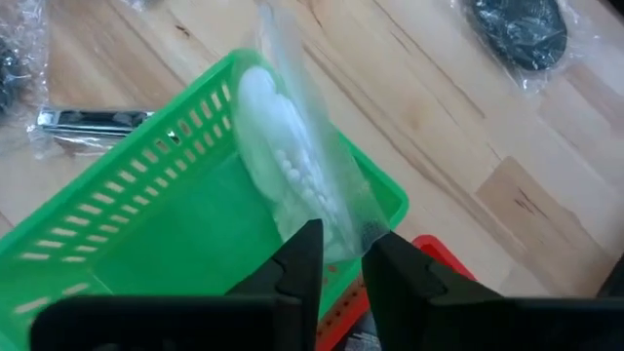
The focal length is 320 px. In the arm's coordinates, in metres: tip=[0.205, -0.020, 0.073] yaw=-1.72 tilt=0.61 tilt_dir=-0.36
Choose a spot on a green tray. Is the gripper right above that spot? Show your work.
Green tray: at (157, 227)
Where the gripper would land: (309, 240)
Gap right in the image ≈ -0.089 m
Gap up in the image ≈ 0.007 m
Image right, in the arm's axes = (cos(yaw), sin(yaw)) = (cos(-1.72), sin(-1.72)) = (-0.149, -0.989)
Image up, in the arm's axes = (-sin(yaw), cos(yaw)) = (0.989, -0.149)
Move = gap right * image right + gap up * image up = -0.089 * (-0.149, -0.989) + 0.007 * (0.989, -0.149) = (0.020, 0.087) m
Goal = tip + move = (0.205, -0.020) + (0.020, 0.087) = (0.225, 0.067) m
Length of the move = sqrt(0.020^2 + 0.087^2) = 0.089 m
Lined up (within 0.02 m)? 0.089 >= 0.02, so no
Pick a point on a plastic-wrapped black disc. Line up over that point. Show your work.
Plastic-wrapped black disc: at (521, 24)
Where the gripper would land: (309, 240)
Gap right in the image ≈ 0.168 m
Gap up in the image ≈ 0.168 m
Image right, in the arm's axes = (cos(yaw), sin(yaw)) = (cos(-1.72), sin(-1.72)) = (-0.149, -0.989)
Image up, in the arm's axes = (-sin(yaw), cos(yaw)) = (0.989, -0.149)
Move = gap right * image right + gap up * image up = 0.168 * (-0.149, -0.989) + 0.168 * (0.989, -0.149) = (0.141, -0.191) m
Goal = tip + move = (0.205, -0.020) + (0.141, -0.191) = (0.346, -0.211) m
Length of the move = sqrt(0.141^2 + (-0.191)^2) = 0.237 m
Lined up to begin with (within 0.02 m)? 0.237 >= 0.02, so no
